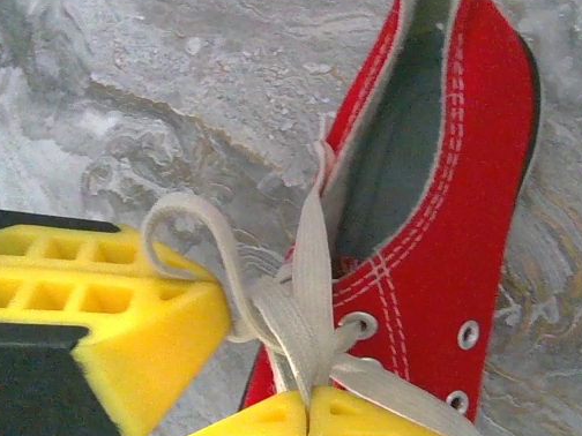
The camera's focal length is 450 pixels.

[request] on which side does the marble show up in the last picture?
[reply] left
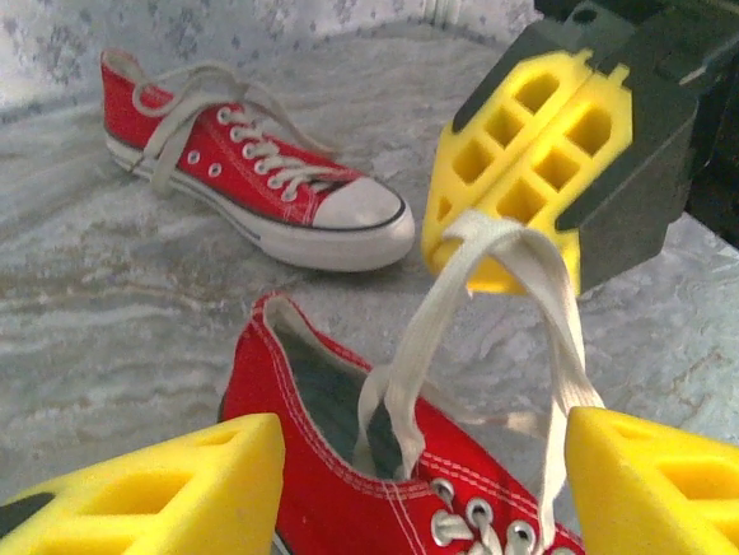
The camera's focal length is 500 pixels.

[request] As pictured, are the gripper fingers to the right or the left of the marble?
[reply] right
